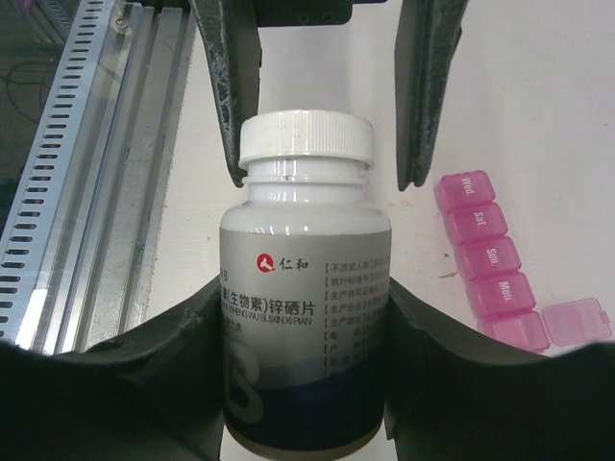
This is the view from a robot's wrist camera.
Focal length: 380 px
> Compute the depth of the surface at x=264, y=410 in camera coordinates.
3.7 inches
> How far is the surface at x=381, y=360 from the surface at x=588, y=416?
2.9 inches
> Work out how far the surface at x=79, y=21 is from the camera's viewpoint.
15.0 inches
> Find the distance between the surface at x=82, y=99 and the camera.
13.7 inches
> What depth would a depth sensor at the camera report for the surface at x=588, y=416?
1.5 inches
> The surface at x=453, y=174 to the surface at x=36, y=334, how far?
13.9 inches
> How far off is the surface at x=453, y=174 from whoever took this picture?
12.8 inches
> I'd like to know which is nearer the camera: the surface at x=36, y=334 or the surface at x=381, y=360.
The surface at x=381, y=360
